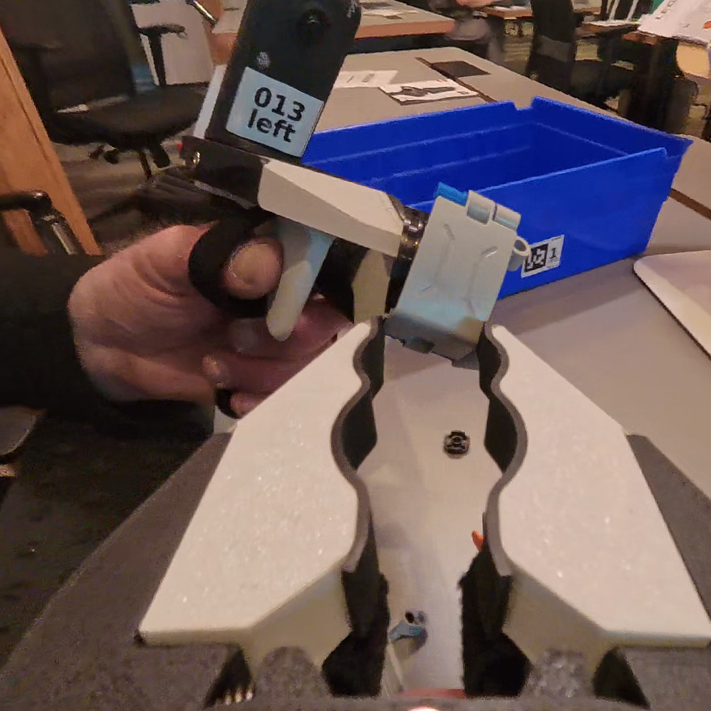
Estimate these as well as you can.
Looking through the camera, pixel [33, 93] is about 2214 millimetres away.
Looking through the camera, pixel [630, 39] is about 2321 millimetres away.
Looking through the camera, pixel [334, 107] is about 1140 millimetres away.
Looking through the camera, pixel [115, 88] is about 2513 millimetres away.
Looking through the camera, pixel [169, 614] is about 67 millimetres away.
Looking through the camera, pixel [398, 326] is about 144 millimetres away.
